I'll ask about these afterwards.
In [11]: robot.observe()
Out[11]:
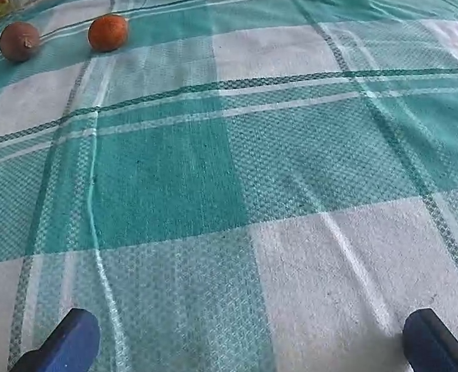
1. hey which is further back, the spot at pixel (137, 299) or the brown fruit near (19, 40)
The brown fruit near (19, 40).
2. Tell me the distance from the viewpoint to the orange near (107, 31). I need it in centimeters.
25.0cm.
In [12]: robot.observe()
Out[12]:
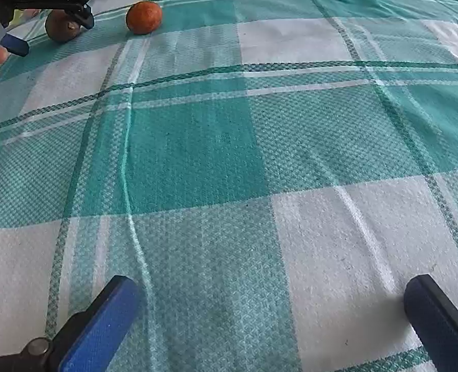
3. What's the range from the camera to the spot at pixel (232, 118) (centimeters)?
16.6cm.
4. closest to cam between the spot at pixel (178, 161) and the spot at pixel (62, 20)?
The spot at pixel (178, 161).
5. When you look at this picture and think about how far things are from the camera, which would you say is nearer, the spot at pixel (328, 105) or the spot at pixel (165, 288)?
The spot at pixel (165, 288).
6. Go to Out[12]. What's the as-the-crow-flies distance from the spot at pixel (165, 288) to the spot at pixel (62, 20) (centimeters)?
28.0cm.
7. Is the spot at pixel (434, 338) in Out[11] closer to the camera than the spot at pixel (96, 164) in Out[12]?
Yes.
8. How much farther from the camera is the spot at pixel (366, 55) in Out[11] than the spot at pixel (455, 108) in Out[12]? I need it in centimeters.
6.3cm.
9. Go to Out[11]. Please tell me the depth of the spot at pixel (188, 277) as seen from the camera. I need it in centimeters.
12.8cm.
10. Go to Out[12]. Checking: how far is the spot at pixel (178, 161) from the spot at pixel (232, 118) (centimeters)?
3.9cm.
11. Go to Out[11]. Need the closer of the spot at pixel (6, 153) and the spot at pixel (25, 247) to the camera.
The spot at pixel (25, 247).
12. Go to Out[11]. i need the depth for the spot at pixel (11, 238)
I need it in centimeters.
15.0cm.
